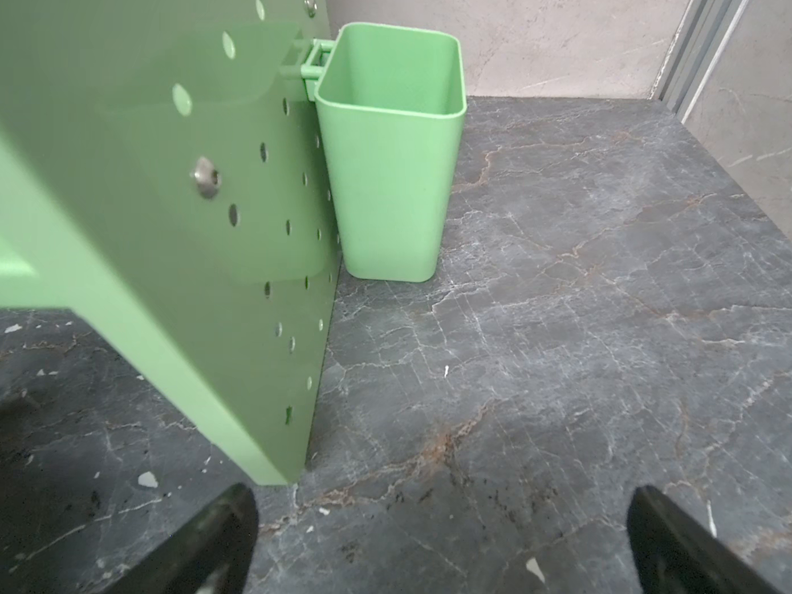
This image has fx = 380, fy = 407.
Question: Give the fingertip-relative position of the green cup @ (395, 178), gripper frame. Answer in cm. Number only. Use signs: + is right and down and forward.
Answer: [-2.7, -4.8, 11.8]

